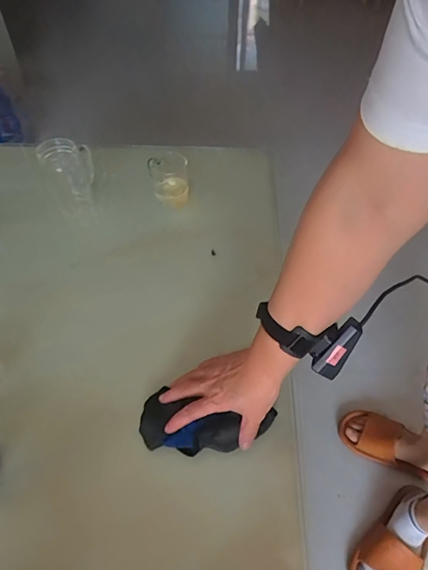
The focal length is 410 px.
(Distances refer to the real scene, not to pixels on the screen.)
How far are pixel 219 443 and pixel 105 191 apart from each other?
588 mm

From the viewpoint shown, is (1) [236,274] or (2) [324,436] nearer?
(1) [236,274]

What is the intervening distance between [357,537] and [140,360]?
618 millimetres

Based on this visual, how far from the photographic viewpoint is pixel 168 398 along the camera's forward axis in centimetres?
56.6

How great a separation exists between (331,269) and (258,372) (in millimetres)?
165

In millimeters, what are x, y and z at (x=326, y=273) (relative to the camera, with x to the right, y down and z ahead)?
(104, -10, 384)

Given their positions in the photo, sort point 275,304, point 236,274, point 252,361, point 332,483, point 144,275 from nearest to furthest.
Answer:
point 275,304 < point 252,361 < point 144,275 < point 236,274 < point 332,483

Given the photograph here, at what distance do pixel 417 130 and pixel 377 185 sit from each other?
0.061 m

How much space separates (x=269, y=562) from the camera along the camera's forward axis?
0.814 m

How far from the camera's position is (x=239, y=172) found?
862 mm

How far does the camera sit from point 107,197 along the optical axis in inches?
35.45

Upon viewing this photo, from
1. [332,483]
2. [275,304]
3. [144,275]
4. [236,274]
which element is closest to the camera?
[275,304]

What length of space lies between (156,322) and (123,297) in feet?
0.296

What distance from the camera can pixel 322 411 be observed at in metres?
1.077

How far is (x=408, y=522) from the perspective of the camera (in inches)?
33.53

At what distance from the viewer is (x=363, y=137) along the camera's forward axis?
315 millimetres

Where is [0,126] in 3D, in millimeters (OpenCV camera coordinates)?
(-850, -630, 1650)

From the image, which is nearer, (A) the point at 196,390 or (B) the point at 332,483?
(A) the point at 196,390

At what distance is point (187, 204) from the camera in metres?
0.829

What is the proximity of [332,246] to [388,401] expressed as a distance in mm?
881

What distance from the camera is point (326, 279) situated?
387mm

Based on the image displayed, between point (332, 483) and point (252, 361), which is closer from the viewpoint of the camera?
point (252, 361)

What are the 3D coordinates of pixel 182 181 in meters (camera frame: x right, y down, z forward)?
(-0.062, -0.208, 0.827)
